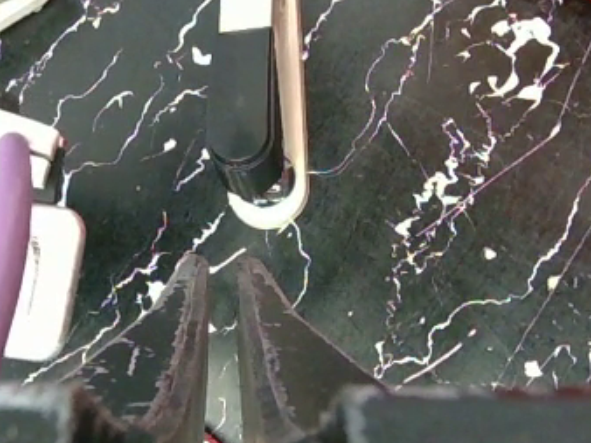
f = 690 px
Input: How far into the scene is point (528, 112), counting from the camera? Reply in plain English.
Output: Around 0.307 m.
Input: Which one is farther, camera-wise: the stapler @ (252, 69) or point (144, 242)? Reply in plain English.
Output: My answer is point (144, 242).
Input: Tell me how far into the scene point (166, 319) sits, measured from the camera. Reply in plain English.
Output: Approximately 0.107 m.
